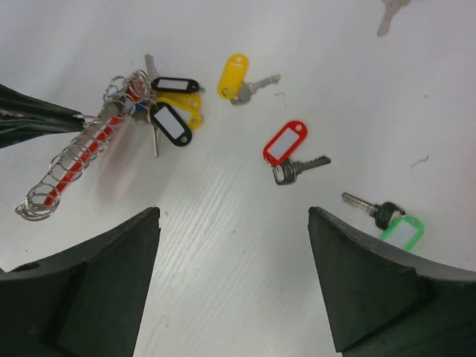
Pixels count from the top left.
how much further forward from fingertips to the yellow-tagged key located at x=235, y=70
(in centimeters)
18.2cm ahead.
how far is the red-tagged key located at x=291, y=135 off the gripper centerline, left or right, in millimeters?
52mm to the right, more or less.
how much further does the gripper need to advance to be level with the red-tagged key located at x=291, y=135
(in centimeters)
Close to 11.8cm.
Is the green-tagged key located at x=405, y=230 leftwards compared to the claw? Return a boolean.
false
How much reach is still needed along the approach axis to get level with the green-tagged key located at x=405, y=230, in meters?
0.031m more.
